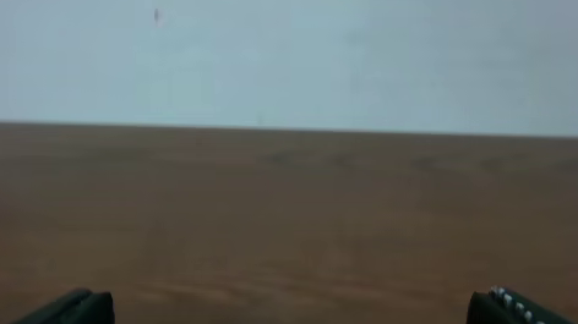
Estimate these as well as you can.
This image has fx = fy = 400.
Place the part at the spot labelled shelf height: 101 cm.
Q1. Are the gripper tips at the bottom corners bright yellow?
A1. No, the gripper tips at the bottom corners are dark, close to black.

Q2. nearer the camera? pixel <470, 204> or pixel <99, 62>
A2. pixel <470, 204>

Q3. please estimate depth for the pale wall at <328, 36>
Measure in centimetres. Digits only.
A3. 56.7

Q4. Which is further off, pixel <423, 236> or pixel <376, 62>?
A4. pixel <376, 62>

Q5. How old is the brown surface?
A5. Can't tell from the photo.

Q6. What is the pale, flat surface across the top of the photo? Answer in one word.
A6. Wall

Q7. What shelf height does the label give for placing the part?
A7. The label gives a shelf height of 101 cm.

